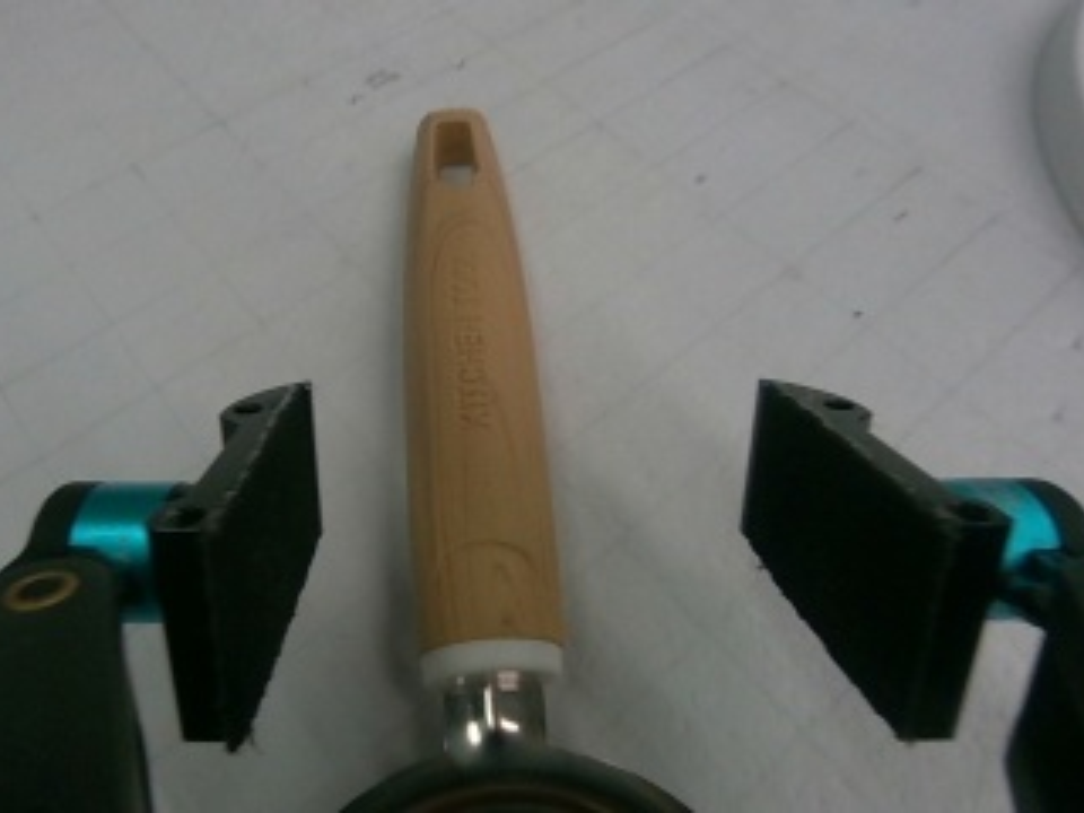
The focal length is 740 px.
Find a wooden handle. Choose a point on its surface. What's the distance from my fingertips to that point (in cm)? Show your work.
Where the fingertips would meet: pixel (515, 448), depth ≈ 11.2 cm
Wooden handle: pixel (479, 492), depth ≈ 11.2 cm
Ahead = object depth - fingertip depth = 11.2 - 11.2 = 0.0 cm
Right of the fingertips ≈ -0.5 cm
Down from the fingertips ≈ 0.7 cm
Distance = √(ahead² + right² + down²) = √(0.0² + (-0.5)² + 0.7²) = 0.9 cm
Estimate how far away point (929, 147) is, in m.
0.174
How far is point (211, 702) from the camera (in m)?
0.068
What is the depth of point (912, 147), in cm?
17.4
